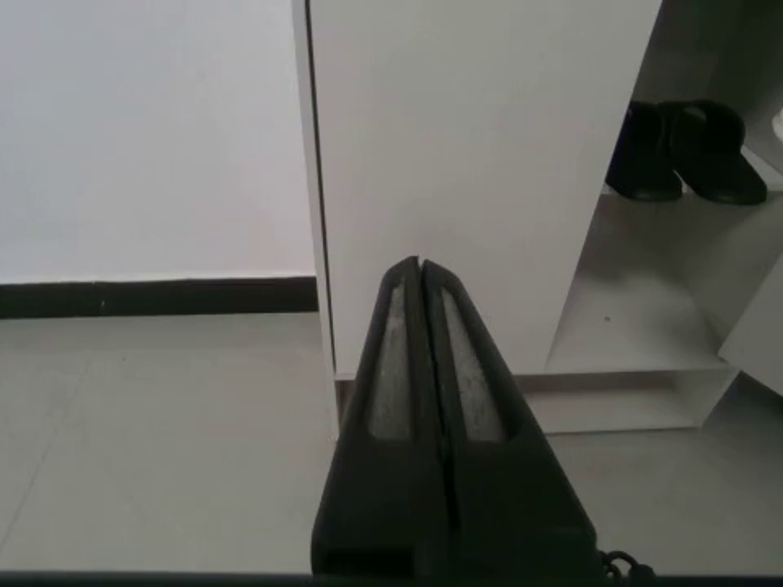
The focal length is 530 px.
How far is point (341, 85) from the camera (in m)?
0.362
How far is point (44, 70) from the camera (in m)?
0.596
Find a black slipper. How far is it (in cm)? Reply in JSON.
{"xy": [707, 124], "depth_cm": 54.5}
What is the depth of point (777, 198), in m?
0.522
